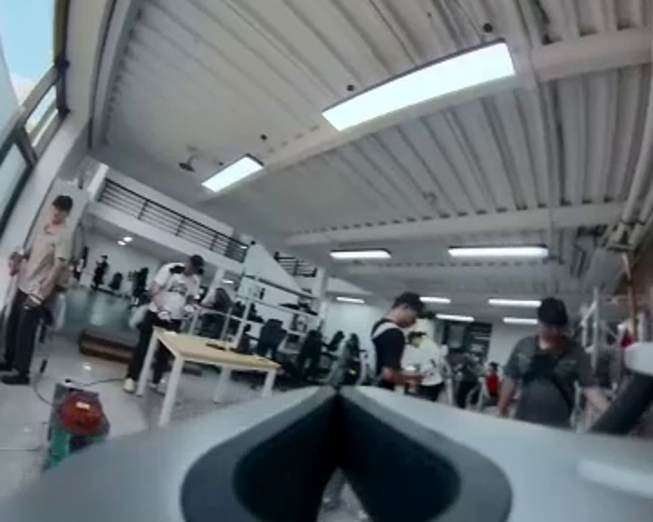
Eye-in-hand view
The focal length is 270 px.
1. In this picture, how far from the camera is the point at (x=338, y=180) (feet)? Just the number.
10
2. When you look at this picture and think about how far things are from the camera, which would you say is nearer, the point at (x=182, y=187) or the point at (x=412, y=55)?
point at (x=412, y=55)
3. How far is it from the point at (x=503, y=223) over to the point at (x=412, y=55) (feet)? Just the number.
7
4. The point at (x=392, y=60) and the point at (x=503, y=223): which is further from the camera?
point at (x=503, y=223)
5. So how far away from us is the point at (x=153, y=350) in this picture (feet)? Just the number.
8
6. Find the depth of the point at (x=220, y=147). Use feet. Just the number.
9
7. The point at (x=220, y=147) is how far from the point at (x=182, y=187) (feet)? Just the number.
5
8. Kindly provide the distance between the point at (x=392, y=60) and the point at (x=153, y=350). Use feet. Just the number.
11
